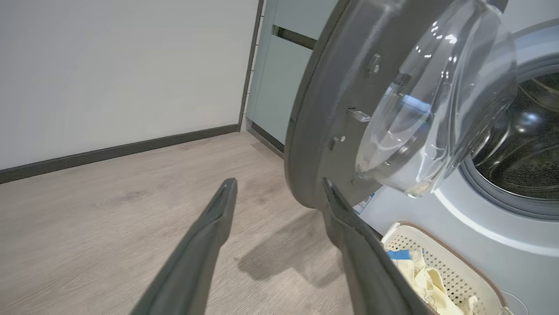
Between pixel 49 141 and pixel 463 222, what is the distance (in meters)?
1.15

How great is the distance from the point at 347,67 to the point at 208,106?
0.81m

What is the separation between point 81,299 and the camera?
411 millimetres

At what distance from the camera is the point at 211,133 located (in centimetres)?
98.1

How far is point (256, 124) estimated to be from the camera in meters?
1.09

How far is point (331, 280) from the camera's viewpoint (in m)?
0.56

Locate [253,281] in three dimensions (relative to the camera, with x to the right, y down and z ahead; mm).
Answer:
(-61, 317, 520)

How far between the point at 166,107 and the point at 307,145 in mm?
721

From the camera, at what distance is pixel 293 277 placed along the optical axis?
54.9 cm

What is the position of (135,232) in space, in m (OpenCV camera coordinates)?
(-0.379, 0.215, 0.556)

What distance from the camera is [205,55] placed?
75.4cm

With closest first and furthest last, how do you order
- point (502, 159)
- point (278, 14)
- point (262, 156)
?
point (502, 159) → point (278, 14) → point (262, 156)

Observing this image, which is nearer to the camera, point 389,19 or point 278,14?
point 389,19

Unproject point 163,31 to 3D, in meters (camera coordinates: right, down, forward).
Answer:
(-0.345, -0.361, 0.627)

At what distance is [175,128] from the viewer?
0.84 metres

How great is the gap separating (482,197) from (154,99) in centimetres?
98.3

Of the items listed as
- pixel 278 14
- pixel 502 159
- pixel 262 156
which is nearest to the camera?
pixel 502 159

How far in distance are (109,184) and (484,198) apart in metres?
1.04

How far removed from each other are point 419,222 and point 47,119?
42.77 inches

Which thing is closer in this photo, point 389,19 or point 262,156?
point 389,19

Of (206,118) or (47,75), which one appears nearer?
(47,75)

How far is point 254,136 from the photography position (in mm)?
1097

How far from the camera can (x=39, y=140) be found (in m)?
0.57
